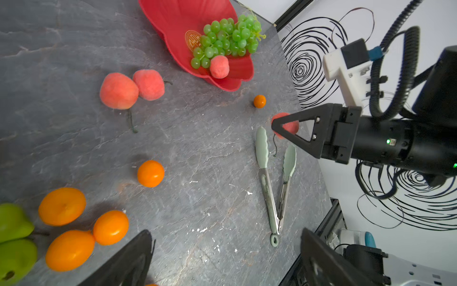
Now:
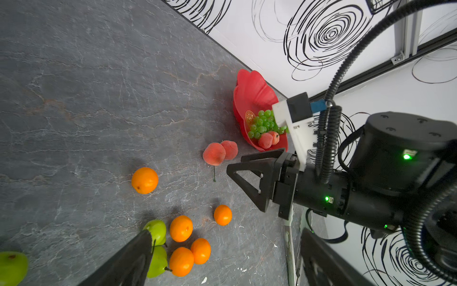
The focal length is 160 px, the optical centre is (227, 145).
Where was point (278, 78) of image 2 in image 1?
out of view
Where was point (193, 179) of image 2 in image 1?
[92, 135]
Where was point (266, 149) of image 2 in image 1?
[222, 79]
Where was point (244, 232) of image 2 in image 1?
[199, 187]
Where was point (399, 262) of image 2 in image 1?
[398, 178]
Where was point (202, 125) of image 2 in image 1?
[99, 54]
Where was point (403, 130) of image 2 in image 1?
out of view
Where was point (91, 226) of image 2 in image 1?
out of view
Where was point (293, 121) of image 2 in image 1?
moved
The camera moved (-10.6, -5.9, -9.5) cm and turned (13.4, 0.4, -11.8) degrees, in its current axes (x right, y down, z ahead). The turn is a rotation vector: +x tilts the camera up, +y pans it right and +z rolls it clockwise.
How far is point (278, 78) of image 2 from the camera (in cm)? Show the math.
Same point in image 1: out of view, so can't triangulate
Estimated depth ≈ 68.5 cm
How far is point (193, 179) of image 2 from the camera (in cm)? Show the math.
Same point in image 1: (92, 135)
Lens distortion: small
Without the rotation = (92, 135) rotated by (-13.4, -0.4, 11.8) degrees = (92, 145)
Shift in x = 92 - 193 = -101 px
Pixels from centre = 92 - 227 = -135 px
Depth = (focal length · move right - pixels from centre · move ahead) / shift = (160 · (-10.6) - (-135) · (-9.5)) / (-101) = (-1696 - 1282.5) / (-101) = -2978.5 / (-101) = 29.5 cm
